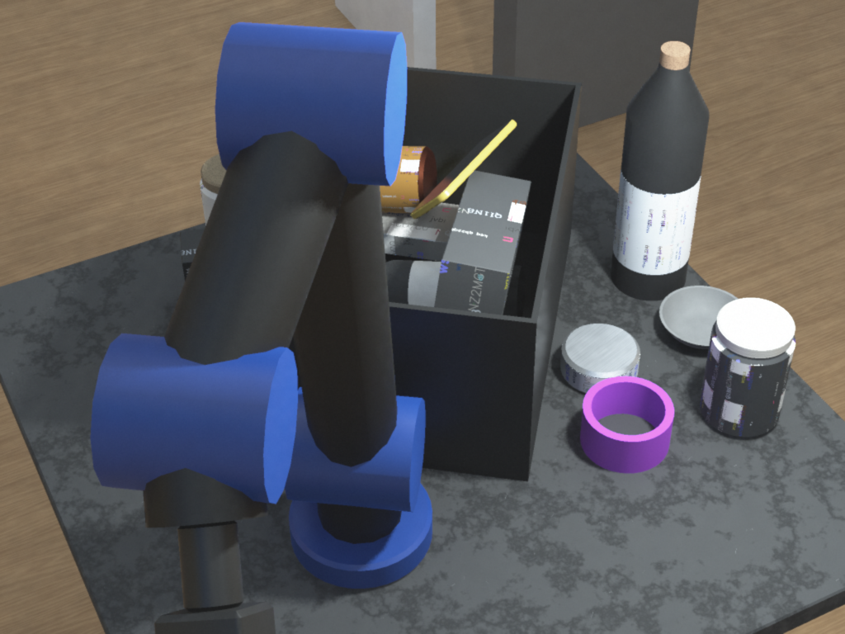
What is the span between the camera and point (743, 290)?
276.0 centimetres

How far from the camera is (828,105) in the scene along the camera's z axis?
320.1 centimetres

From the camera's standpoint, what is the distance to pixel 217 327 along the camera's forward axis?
970 millimetres

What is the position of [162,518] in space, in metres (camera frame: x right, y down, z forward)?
(-0.170, 0.132, 0.964)

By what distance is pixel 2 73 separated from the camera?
10.941 ft

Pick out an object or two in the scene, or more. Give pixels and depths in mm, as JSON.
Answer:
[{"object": "bowl", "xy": [693, 313], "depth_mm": 1677}, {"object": "can", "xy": [597, 355], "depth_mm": 1585}]

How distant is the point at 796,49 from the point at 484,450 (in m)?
2.176

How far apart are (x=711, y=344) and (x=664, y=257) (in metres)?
0.187

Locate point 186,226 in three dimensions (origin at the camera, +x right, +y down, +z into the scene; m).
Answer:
(-0.469, -0.179, 2.920)

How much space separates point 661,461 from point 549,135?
40.8cm

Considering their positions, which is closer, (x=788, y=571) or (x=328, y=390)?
(x=328, y=390)

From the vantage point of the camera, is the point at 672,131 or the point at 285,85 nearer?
the point at 285,85

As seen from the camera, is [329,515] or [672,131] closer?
[329,515]

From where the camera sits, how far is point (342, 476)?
4.339ft

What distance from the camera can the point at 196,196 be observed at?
9.809 ft

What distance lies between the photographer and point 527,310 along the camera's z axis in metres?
1.686

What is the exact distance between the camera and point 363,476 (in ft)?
4.329

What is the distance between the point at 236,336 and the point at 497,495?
1.893 ft
